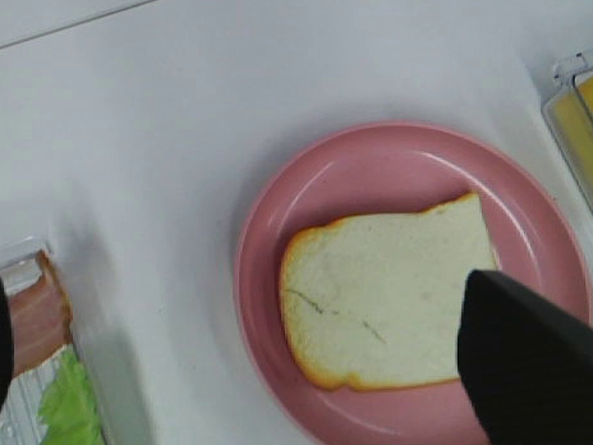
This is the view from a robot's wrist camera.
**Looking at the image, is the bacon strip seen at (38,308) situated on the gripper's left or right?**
I'd say left.

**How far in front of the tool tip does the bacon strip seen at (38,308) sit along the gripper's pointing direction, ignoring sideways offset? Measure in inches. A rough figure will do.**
That'd be 9 in.

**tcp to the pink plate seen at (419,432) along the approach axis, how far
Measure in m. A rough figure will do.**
Close to 0.18 m.

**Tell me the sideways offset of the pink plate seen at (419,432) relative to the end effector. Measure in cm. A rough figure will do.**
Just about 11 cm right.

